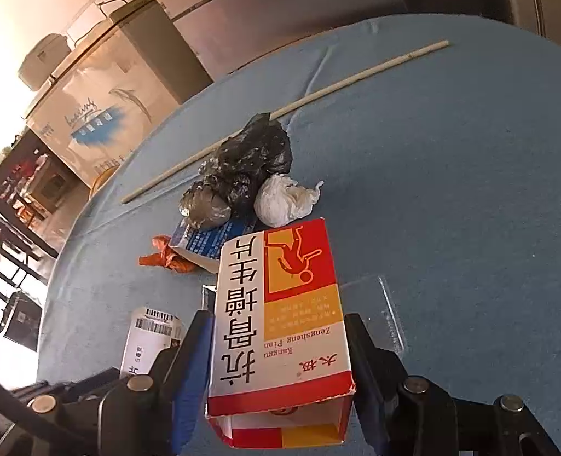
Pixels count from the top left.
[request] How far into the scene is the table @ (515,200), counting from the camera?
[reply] About 22 cm.
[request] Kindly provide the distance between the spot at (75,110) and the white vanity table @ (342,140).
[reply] Not found.
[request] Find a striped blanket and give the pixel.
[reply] Not visible.
